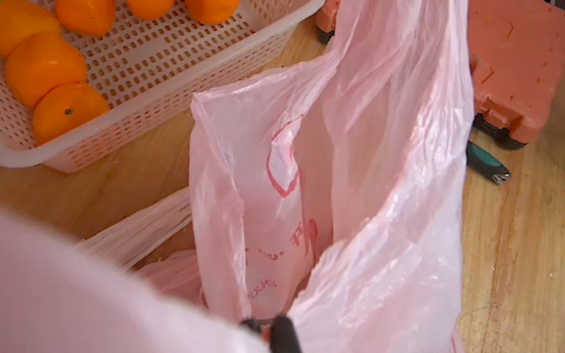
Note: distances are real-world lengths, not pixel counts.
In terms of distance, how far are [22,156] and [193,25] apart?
0.271 meters

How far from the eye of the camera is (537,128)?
0.469 m

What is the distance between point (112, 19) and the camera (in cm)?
50.4

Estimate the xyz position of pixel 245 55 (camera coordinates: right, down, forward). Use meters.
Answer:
(-0.039, -0.119, 0.454)

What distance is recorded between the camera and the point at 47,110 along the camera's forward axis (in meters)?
0.417

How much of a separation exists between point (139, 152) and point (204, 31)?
17.1 cm

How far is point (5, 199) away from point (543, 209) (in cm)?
53.9

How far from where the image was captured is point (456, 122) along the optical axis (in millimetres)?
175

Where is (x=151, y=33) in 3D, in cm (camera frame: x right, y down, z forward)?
(-16.2, -16.6, 53.2)

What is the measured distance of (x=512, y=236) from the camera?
472mm

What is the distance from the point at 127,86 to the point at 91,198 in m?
0.126

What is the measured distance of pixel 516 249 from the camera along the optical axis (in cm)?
46.8

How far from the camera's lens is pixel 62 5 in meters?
0.466

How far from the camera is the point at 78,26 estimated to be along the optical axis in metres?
0.479

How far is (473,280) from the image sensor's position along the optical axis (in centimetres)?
45.1

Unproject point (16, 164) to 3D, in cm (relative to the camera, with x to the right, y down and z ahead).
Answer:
(-20.7, -1.0, 34.7)
